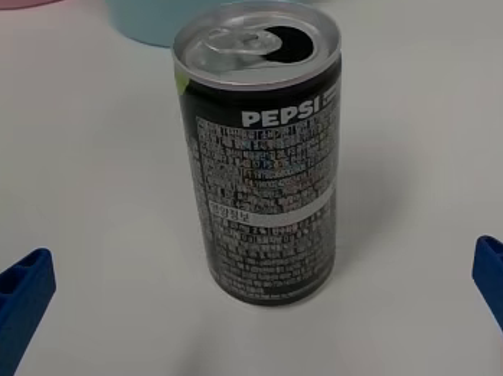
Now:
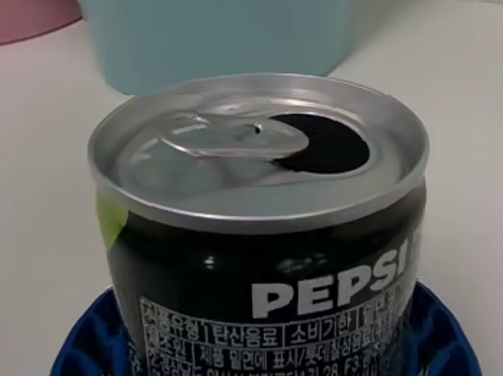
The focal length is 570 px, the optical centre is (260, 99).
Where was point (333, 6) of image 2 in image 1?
out of view
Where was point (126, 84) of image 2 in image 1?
[134, 32]
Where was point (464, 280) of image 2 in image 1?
[362, 147]
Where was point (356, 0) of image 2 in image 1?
out of view
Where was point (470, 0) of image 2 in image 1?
out of view
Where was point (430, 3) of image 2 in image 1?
out of view
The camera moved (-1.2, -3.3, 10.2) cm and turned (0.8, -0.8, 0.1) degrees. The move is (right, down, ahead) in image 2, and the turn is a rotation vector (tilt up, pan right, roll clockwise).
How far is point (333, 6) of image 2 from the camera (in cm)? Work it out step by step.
Same point in image 1: out of view, so can't triangulate
Depth: about 28.8 cm
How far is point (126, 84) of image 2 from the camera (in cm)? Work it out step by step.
Same point in image 1: (134, 32)
Lens distortion: small
Without the rotation = (134, 32) rotated by (-0.8, 0.8, -0.1) degrees = (142, 40)
Shift in y = 40 - 84 = -44 px
Pixels from centre = 40 - 99 = -59 px
Depth = (focal length * move down - pixels from centre * move ahead) / shift = (570 * (-3.3) - (-59) * 10.2) / (-44) = (-1881 - (-601.8)) / (-44) = -1279.2 / (-44) = 29.1 cm
